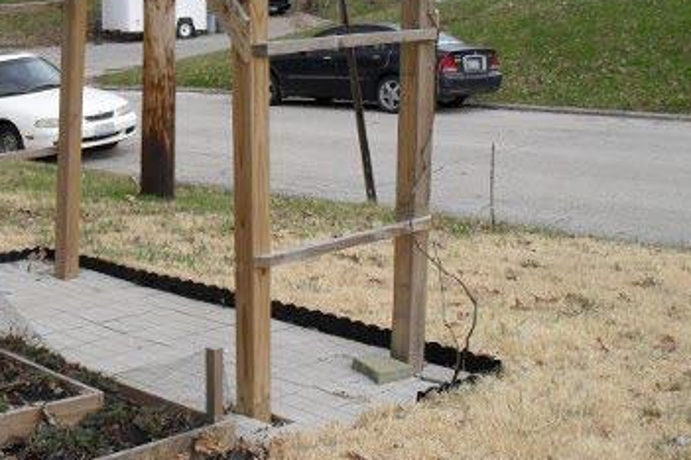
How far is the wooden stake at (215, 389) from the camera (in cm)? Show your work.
Opposite edges: (214, 347), (214, 422)
Actual size ≈ 31.6 cm
Size in pixels = 422 − 347 = 75 px
Focal length ≈ 1320 px
Depth = focal length × actual size / size in pixels = 1320 × 31.6 / 75 = 556.2 cm
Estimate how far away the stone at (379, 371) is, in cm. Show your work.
Opposite edges: (354, 370), (412, 366)
Actual size ≈ 29.2 cm
Size in pixels = √((412 − 354)² + (370 − 366)²) = 58 px
Depth = focal length × actual size / size in pixels = 1320 × 29.2 / 58 = 664.6 cm
